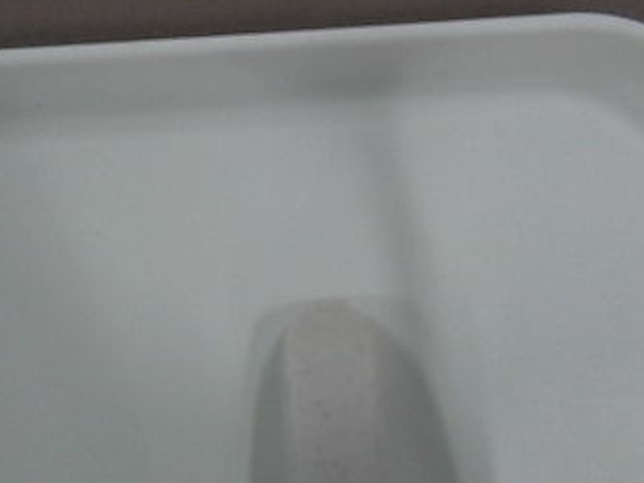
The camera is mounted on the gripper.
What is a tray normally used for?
Holding or carrying things.
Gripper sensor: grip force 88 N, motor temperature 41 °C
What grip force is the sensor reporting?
The sensor reports a grip force of 88 N.
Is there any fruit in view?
No, there isn't.
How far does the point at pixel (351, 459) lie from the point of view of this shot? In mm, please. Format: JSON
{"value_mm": 167}
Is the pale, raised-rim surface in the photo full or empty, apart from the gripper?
It looks empty.
